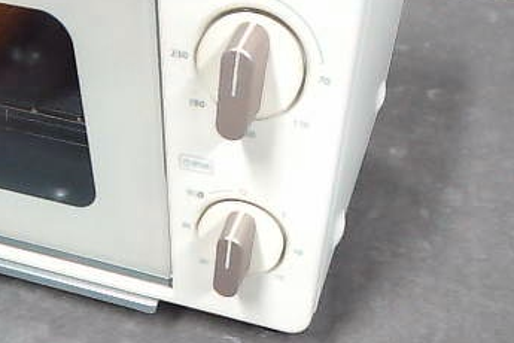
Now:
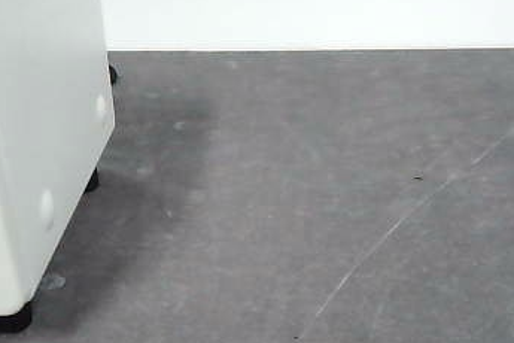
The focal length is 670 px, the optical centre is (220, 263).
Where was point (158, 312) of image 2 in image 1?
[417, 340]
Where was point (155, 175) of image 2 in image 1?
[408, 159]
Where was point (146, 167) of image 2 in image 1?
[398, 147]
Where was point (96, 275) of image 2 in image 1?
[351, 278]
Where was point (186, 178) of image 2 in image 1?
[442, 169]
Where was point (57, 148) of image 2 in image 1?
[355, 161]
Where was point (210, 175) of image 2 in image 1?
[468, 170]
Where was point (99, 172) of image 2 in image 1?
hidden
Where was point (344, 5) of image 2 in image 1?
out of view
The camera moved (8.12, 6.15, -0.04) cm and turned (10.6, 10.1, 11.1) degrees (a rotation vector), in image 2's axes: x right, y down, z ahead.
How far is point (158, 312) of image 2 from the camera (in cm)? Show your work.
In image 1: (417, 340)
Lens distortion: small
Corrected for the turn = (417, 340) rotated by (-10.6, -10.1, -11.1) degrees = (322, 435)
Shift in x = 322 - 158 = 164 px
Pixels from centre = 322 - 220 = 102 px
Depth = (focal length * move right - pixels from centre * move ahead) / shift = (670 * 8.12 - 102 * (-0.04)) / 164 = (5440.4 - (-4.08)) / 164 = 5444.48 / 164 = 33.2 cm
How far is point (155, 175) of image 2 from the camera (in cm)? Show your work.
In image 1: (408, 159)
Lens distortion: small
Corrected for the turn = (408, 159) rotated by (-10.6, -10.1, -11.1) degrees = (273, 263)
Shift in x = 273 - 155 = 118 px
Pixels from centre = 273 - 220 = 53 px
Depth = (focal length * move right - pixels from centre * move ahead) / shift = (670 * 8.12 - 53 * (-0.04)) / 118 = (5440.4 - (-2.12)) / 118 = 5442.52 / 118 = 46.1 cm
